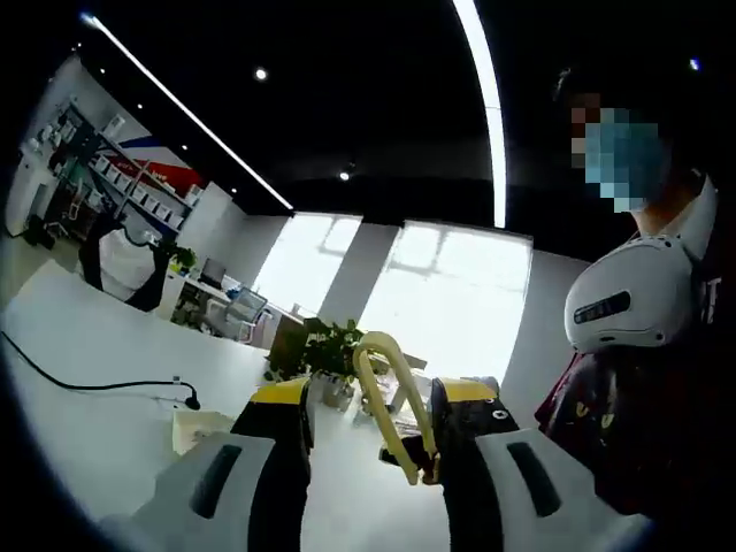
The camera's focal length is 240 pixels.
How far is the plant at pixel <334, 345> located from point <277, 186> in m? 3.71 metres
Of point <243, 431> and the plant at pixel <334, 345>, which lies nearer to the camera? point <243, 431>
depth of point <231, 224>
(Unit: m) 4.49 metres
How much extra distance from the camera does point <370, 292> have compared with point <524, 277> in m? 0.62 metres
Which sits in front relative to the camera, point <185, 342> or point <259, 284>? point <185, 342>
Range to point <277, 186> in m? 3.79 metres
